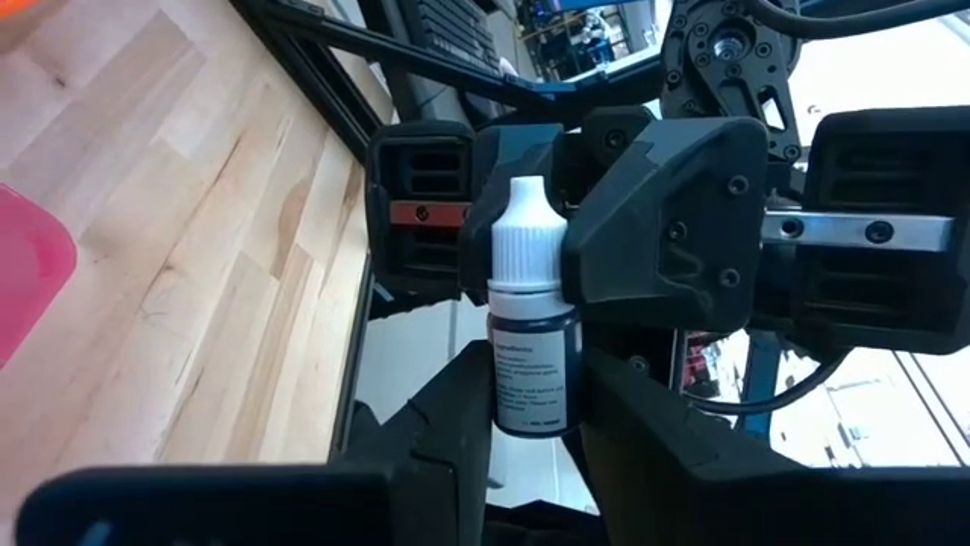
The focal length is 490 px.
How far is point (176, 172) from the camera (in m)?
0.34
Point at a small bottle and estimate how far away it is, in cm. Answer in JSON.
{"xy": [534, 320], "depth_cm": 8.7}
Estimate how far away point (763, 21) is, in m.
0.20
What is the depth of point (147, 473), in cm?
3.5
